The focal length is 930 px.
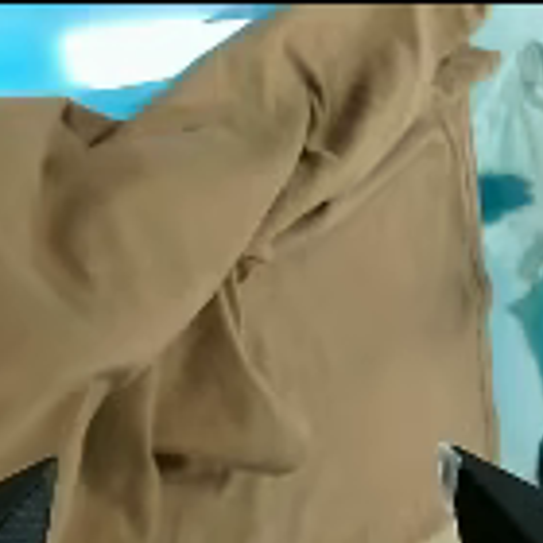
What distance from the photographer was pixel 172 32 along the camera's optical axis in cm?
42.0

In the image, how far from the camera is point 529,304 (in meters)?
0.838

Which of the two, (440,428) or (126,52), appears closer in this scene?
(126,52)

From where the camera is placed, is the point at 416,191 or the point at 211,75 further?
the point at 416,191

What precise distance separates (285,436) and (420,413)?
197 mm

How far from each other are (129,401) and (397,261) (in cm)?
28.1

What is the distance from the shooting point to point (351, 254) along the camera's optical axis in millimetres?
553

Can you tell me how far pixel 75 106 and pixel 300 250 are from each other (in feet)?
0.598

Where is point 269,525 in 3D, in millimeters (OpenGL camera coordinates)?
(-1, -128, -462)

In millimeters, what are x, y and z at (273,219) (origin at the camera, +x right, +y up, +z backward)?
(1, 26, -469)

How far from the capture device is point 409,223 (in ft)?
2.054

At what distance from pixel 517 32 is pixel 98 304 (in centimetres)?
61.8

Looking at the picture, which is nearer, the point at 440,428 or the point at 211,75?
the point at 211,75

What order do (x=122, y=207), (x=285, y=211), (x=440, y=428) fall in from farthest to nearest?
(x=440, y=428) → (x=285, y=211) → (x=122, y=207)

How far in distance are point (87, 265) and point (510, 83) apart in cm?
57.7

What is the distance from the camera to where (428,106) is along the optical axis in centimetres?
65.2

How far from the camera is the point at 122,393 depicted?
36.5cm

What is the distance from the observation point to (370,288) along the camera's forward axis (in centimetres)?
57.3

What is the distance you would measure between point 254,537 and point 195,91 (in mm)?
214

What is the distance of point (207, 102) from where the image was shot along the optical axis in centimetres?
42.8

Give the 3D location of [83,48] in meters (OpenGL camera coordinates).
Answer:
(-0.074, 0.088, -0.372)

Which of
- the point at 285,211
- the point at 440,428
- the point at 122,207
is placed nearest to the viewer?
the point at 122,207

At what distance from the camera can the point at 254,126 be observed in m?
0.446
